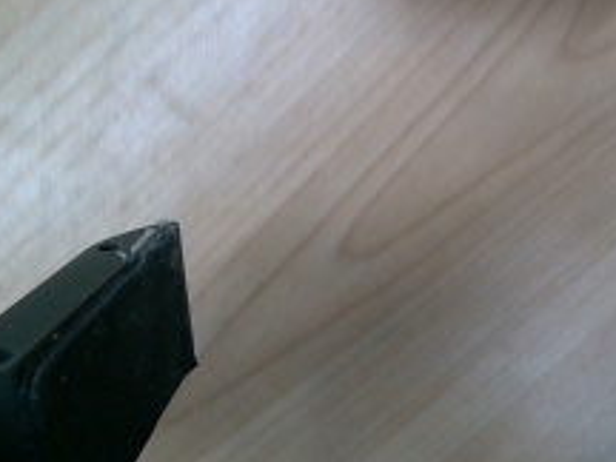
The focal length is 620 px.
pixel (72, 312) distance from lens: 7.1 cm
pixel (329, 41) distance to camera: 12.0 cm
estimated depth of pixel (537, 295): 12.2 cm
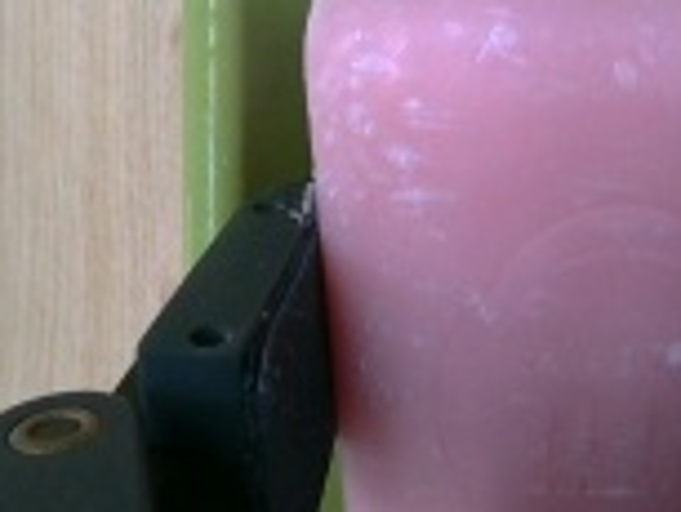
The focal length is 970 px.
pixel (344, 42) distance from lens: 6.7 cm
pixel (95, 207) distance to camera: 15.3 cm
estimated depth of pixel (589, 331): 6.8 cm
